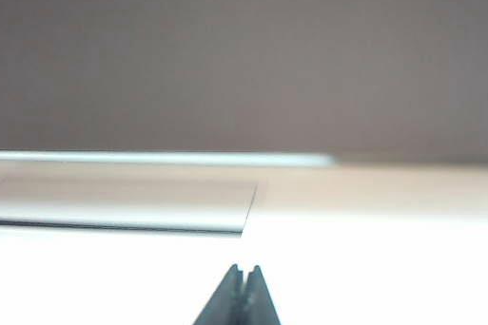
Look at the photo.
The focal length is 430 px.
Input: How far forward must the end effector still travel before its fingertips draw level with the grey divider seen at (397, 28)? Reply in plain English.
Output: Along the tool axis, the grey divider seen at (397, 28) sits beyond the tool tip by 39.1 centimetres.
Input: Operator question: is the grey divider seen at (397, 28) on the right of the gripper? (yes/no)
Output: yes
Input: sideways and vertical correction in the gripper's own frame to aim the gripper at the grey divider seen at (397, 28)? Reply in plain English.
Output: The in-plane displacement from the gripper axis to the grey divider seen at (397, 28) amounts to 12.1 centimetres to the right and 8.4 centimetres down.
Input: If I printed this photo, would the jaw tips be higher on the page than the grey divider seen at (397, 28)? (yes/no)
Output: No.
